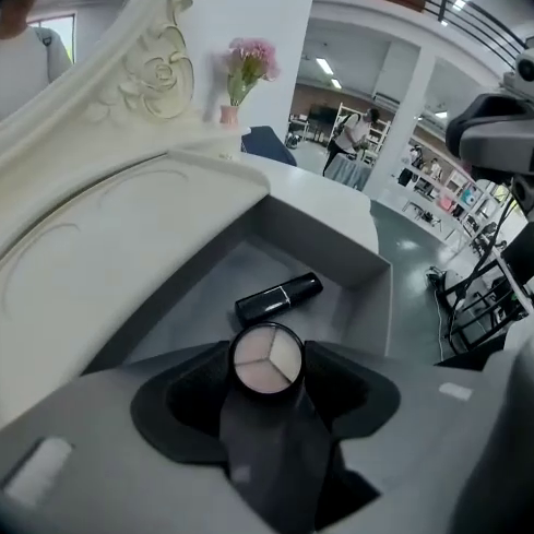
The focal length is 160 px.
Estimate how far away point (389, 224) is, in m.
2.062
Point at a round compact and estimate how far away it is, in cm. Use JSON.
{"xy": [265, 355], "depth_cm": 9.4}
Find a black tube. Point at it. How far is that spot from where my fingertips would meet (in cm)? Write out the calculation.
Where the fingertips would meet: at (276, 339), depth ≈ 11.0 cm
Black tube: at (279, 297), depth ≈ 13.1 cm
Forward = object depth - fingertip depth = 13.1 - 11.0 = 2.1 cm
Right of the fingertips ≈ 0.3 cm
Down from the fingertips ≈ -2.6 cm
Distance = √(forward² + right² + down²) = √(2.1² + 0.3² + (-2.6)²) = 3.4 cm
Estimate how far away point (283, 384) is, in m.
0.084
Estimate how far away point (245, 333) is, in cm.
9.8
